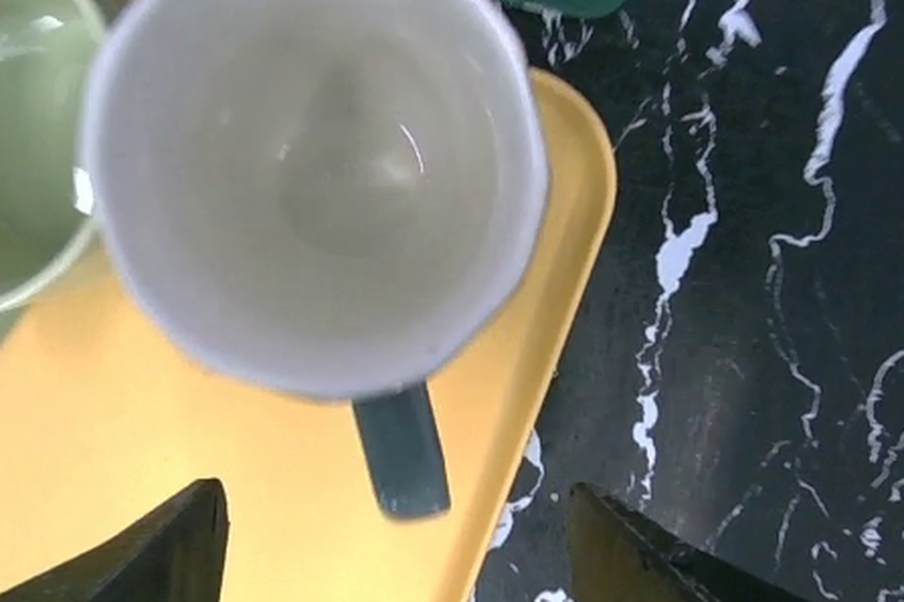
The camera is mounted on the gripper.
- Which horizontal way, in image terms, does the yellow plastic tray near (87,421) need to be moved to align with the gripper?
- Right.
- Assess: does a 0.2 meters forward motion of the gripper take the fingertips past the yellow plastic tray near (87,421)? Reply YES or NO.
- YES.
